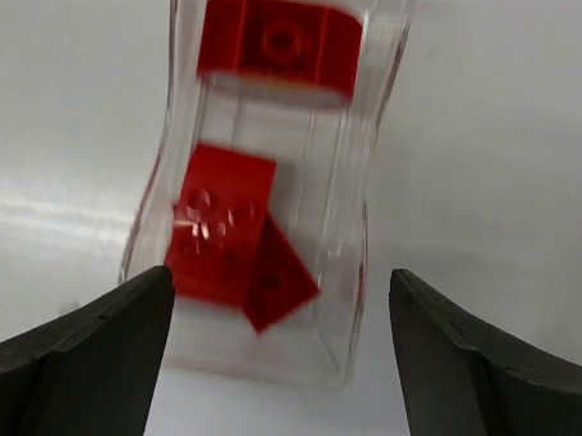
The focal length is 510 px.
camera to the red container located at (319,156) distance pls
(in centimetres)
22.9 cm.
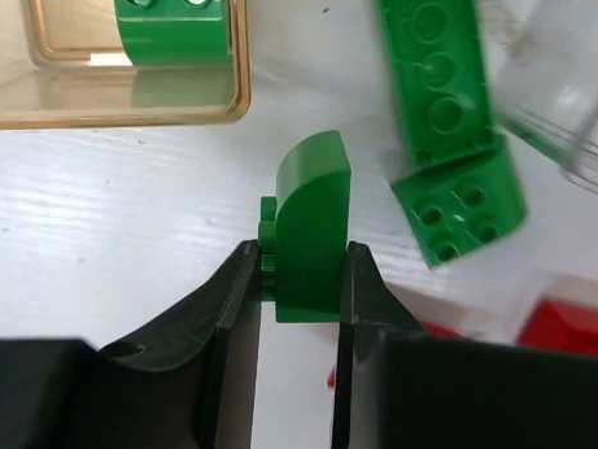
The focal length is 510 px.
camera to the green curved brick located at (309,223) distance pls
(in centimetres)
12.7 cm.
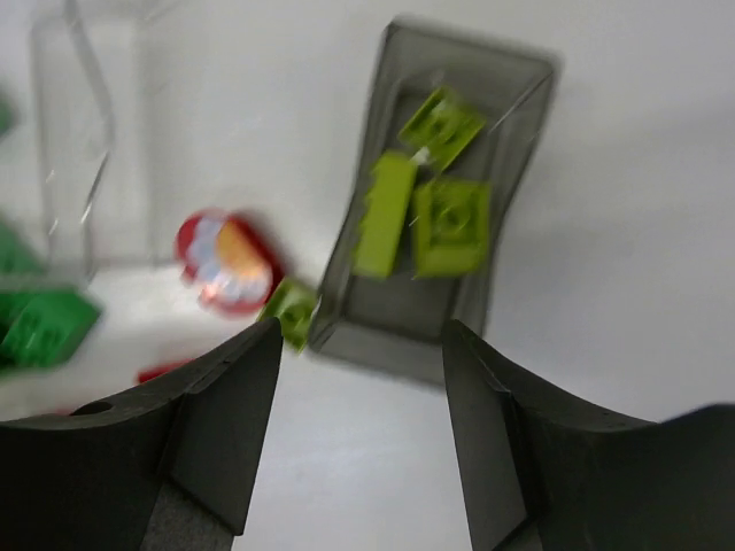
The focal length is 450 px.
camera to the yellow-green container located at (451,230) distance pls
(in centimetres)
23.6 cm.
